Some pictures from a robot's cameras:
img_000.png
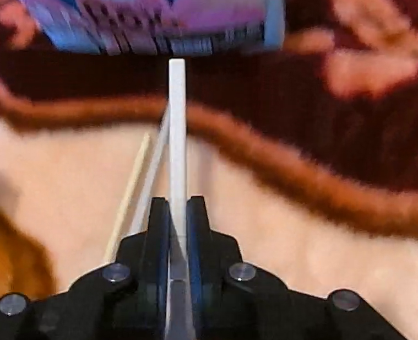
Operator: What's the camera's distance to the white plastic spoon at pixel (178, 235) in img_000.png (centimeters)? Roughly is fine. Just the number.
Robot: 11
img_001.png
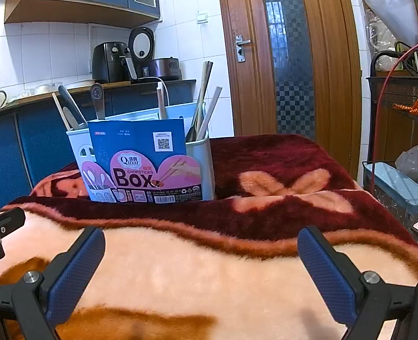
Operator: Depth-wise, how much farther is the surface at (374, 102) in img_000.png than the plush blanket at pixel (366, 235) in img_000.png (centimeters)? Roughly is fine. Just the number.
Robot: 3
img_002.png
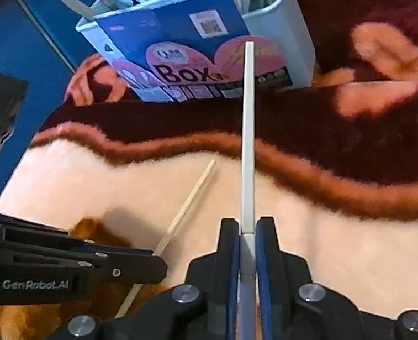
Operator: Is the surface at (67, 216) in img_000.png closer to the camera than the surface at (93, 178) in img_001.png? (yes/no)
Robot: yes
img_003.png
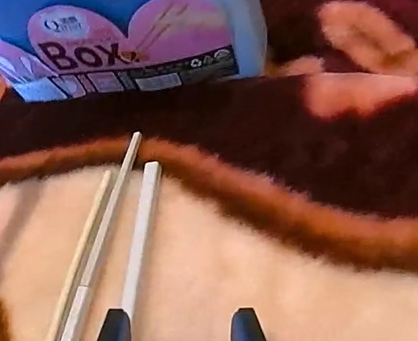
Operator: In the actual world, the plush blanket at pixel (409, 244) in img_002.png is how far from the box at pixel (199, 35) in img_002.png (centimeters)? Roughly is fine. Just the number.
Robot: 19
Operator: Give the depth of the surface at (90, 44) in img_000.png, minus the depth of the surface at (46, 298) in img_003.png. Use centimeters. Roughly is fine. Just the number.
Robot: 6
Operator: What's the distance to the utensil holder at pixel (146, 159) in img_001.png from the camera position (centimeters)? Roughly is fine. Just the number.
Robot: 26
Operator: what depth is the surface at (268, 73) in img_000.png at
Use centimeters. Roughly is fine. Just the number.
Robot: 19
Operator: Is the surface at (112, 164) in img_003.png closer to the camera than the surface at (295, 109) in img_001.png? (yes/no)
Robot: yes
